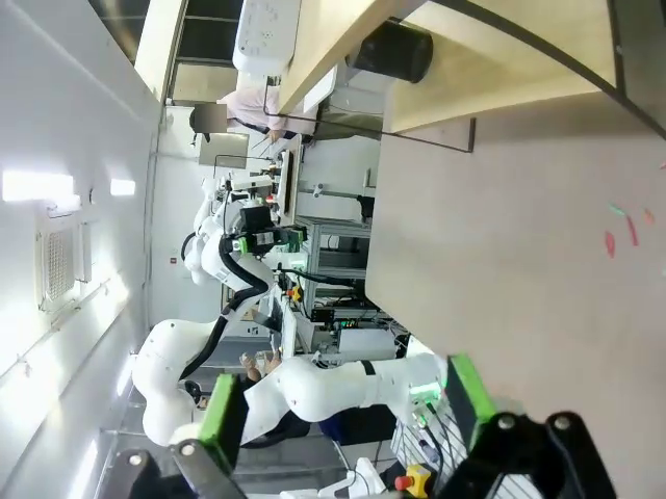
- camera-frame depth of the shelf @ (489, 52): 0.324 m
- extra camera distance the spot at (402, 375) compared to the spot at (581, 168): 0.488 m
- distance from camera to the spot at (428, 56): 0.437 m
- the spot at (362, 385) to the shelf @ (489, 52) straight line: 0.729 m
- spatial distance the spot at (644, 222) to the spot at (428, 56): 0.338 m
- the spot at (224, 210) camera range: 0.715 m
